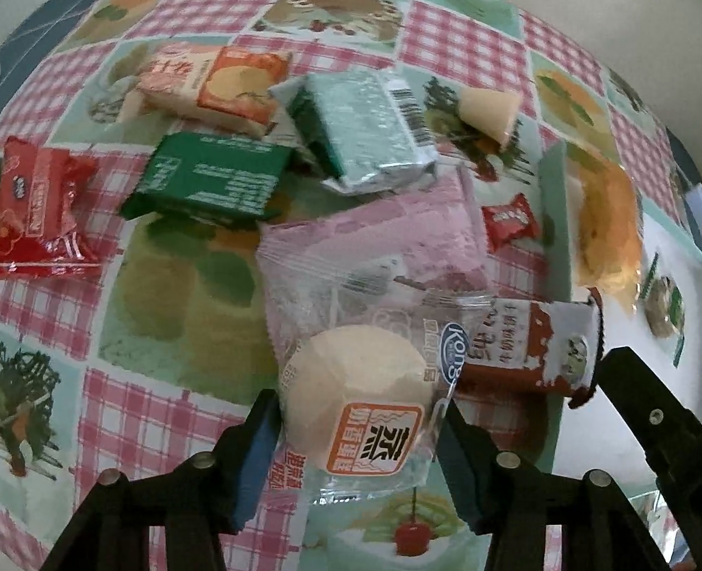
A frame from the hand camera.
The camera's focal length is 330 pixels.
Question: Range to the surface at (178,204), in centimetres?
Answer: 13.3 centimetres.

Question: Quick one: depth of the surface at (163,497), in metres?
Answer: 0.058 metres.

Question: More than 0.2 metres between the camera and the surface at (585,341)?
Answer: No.

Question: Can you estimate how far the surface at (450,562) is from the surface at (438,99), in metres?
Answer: 0.291 metres.

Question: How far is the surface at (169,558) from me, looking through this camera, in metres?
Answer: 0.038 metres.

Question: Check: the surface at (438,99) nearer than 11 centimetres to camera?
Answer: No.

